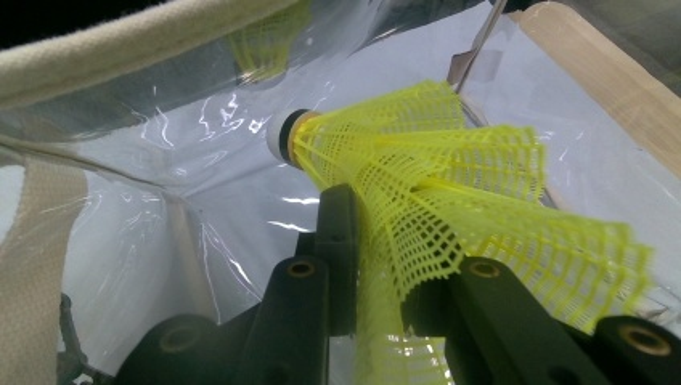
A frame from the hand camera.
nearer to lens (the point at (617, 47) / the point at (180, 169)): point at (180, 169)
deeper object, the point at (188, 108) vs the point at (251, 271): point at (188, 108)
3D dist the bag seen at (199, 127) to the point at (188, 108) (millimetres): 23
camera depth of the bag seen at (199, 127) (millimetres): 280
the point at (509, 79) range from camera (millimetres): 305
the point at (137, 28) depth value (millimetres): 57
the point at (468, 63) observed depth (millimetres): 254
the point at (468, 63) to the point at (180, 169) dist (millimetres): 227
